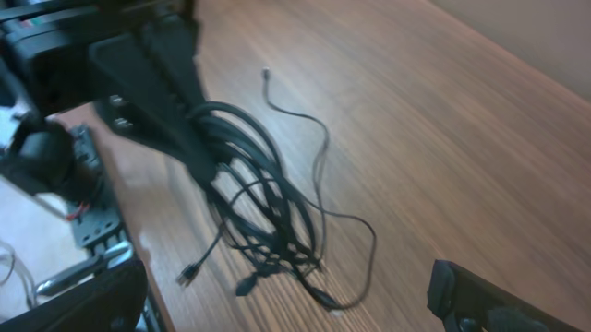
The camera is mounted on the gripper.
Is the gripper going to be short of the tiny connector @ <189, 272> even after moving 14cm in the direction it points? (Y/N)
Y.
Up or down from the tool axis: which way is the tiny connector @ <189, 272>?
Down.
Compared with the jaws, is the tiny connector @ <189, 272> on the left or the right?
left
